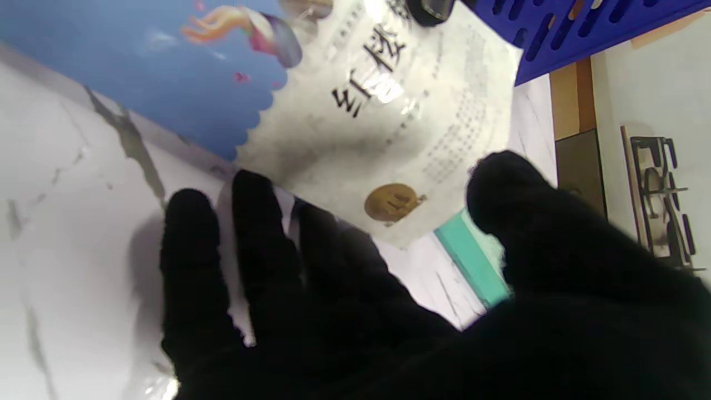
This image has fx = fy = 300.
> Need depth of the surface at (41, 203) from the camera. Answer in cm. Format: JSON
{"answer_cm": 8.8}
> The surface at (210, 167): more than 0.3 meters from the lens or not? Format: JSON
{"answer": false}
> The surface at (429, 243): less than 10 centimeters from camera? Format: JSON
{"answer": false}
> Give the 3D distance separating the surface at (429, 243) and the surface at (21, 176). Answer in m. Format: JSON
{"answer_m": 0.207}
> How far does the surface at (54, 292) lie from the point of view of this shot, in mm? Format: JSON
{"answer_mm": 87}
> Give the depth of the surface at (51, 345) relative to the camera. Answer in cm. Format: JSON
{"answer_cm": 8.5}
